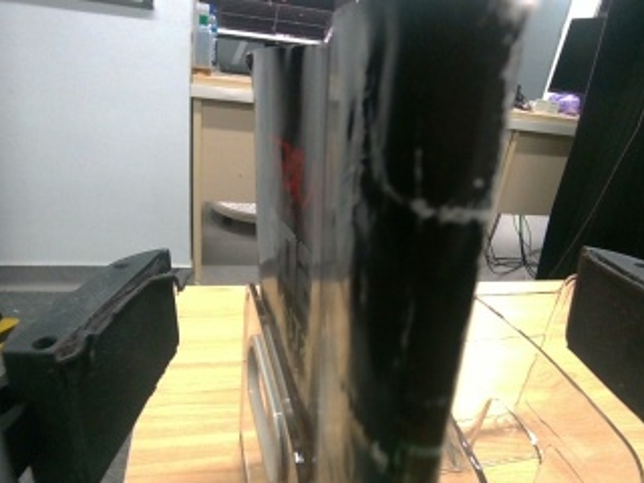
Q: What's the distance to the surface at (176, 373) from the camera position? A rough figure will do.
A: 0.38 m
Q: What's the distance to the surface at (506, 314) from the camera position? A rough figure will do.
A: 0.54 m
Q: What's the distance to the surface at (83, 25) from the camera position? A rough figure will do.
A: 1.24 m
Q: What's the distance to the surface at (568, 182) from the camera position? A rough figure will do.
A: 1.56 m
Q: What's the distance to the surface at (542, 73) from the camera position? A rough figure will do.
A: 2.47 m
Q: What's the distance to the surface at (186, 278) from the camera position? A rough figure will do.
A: 1.65 m
